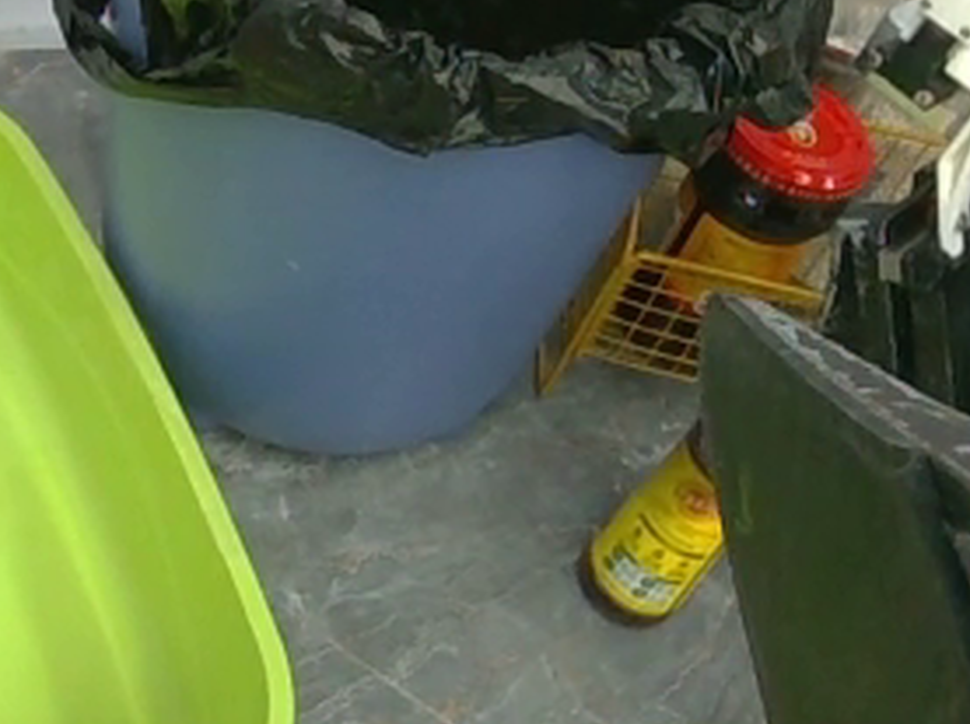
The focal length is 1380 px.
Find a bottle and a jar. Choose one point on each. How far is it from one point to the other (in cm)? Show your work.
Bottle: pixel (646, 561), depth ~ 55.4 cm
Jar: pixel (772, 187), depth ~ 53.2 cm
Gap across the image ~ 15.8 cm
Depth gap = 55.4 - 53.2 = 2.2 cm
Straight-line distance = sqrt(gap across the image**2 + depth gap**2) = sqrt(15.8**2 + 2.2**2) = 16.0 cm
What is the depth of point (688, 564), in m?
0.545
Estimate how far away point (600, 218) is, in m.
0.489
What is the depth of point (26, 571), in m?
0.544
